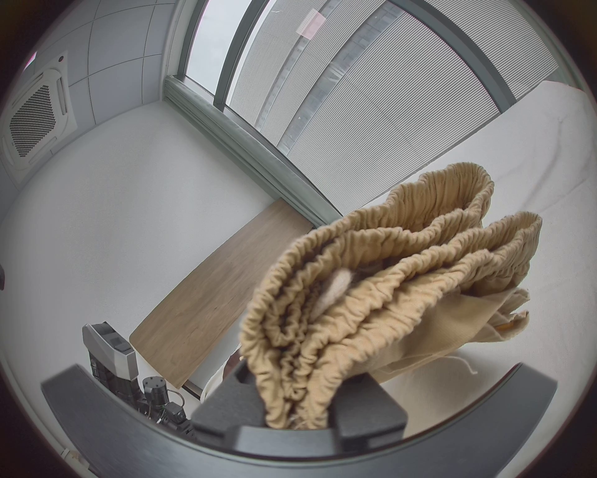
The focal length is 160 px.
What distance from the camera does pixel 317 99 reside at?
0.856 m

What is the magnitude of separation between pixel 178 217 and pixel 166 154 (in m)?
0.644

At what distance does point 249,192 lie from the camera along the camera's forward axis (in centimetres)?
133.9

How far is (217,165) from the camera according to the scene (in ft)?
4.137

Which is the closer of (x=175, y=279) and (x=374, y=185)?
(x=175, y=279)

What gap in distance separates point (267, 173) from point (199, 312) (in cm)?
109.3

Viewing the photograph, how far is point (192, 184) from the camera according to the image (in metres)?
1.094

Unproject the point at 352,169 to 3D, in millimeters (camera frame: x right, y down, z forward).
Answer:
(385, -485, 1036)

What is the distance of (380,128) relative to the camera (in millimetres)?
781

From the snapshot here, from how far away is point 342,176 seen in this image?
1111 millimetres

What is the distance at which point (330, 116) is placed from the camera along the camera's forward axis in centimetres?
89.0

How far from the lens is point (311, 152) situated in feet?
3.709

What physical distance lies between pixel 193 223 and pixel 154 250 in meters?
0.324

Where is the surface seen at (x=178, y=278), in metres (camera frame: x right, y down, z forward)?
(-0.732, 0.240, 0.846)

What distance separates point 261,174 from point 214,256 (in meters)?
0.755

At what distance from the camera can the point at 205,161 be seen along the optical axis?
1.215 meters

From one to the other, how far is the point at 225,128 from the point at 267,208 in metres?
0.785

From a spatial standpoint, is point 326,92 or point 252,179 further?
point 252,179

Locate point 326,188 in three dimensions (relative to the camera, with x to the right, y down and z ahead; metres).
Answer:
(0.229, -0.408, 1.251)

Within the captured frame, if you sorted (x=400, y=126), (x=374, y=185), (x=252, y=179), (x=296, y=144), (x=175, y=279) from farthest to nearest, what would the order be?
(x=252, y=179) > (x=296, y=144) > (x=374, y=185) > (x=175, y=279) > (x=400, y=126)

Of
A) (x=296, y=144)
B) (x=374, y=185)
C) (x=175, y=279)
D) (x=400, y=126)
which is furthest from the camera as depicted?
(x=296, y=144)

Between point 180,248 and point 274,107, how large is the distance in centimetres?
123.3

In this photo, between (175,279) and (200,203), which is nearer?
(175,279)
